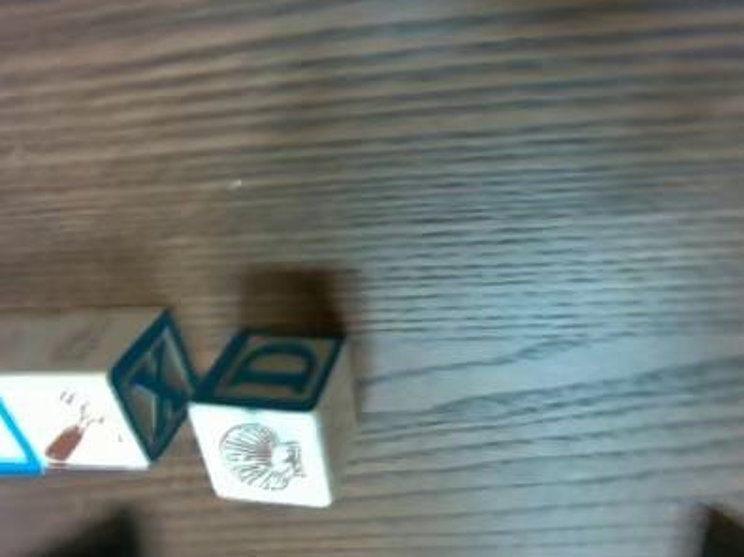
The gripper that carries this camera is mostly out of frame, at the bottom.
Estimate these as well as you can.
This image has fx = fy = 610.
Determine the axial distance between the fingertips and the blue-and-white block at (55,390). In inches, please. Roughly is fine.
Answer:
Roughly 2in ahead of the tips.
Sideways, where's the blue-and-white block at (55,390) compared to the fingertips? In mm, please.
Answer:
Estimate: 83mm left.
